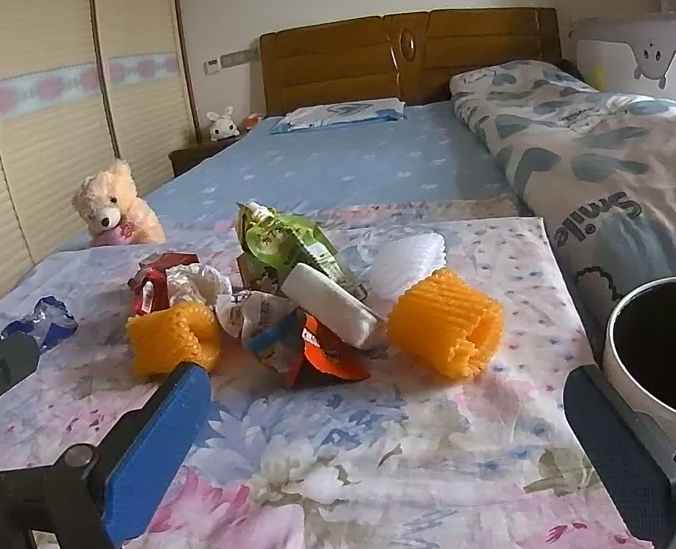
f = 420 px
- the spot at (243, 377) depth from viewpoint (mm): 333
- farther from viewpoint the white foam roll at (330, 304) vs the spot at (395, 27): spot at (395, 27)
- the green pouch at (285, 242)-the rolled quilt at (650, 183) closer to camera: green pouch
